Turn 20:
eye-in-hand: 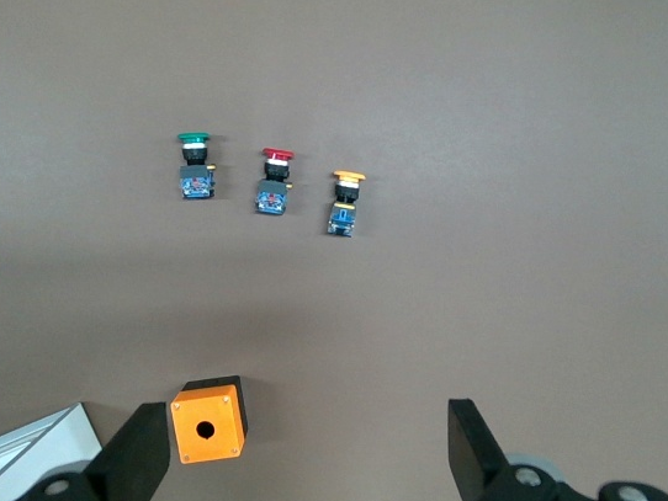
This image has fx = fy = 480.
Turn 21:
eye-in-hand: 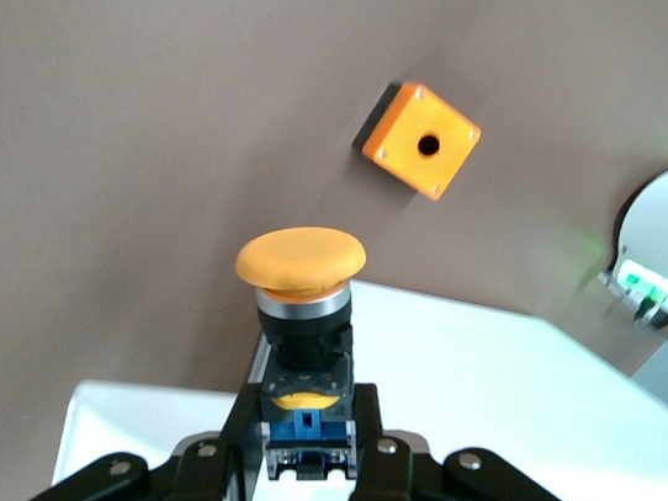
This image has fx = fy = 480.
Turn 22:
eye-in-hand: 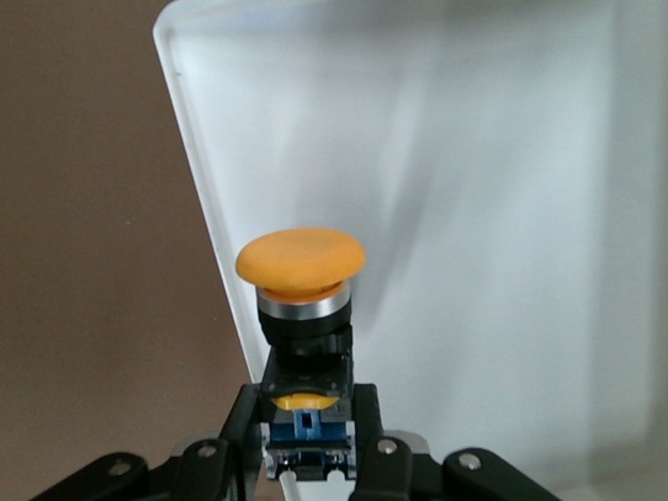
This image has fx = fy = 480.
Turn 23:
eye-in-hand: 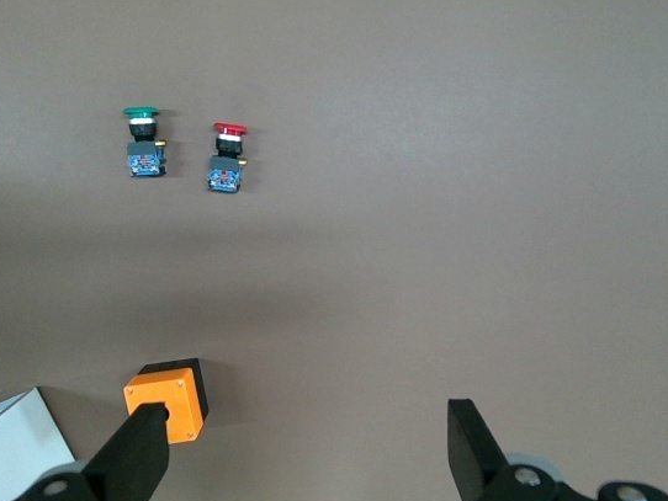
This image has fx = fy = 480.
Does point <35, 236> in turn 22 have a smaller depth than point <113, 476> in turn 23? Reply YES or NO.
NO.
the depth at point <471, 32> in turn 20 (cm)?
57.9 centimetres.
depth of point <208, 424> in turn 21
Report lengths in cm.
25.2 centimetres.
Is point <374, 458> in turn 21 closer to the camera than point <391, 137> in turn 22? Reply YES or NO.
YES.
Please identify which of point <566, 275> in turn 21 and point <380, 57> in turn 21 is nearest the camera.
Point <380, 57> in turn 21.
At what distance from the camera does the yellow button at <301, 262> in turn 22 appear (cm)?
14.4 centimetres.
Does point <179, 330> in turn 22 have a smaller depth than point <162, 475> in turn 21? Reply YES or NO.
NO.
